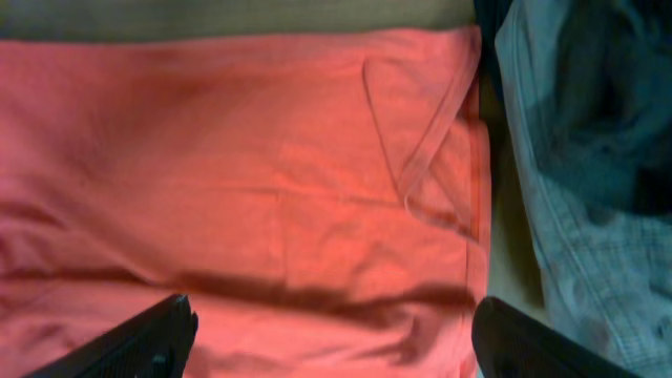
How far are you from the grey garment located at (603, 251)? Measure from the fingertips. (in cm) Answer: 16.9 cm
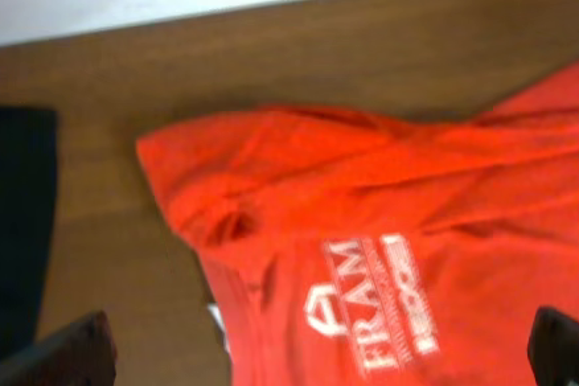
How far are you from the T-shirt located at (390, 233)? Measure from the fingertips. (in cm) Answer: 24.4 cm
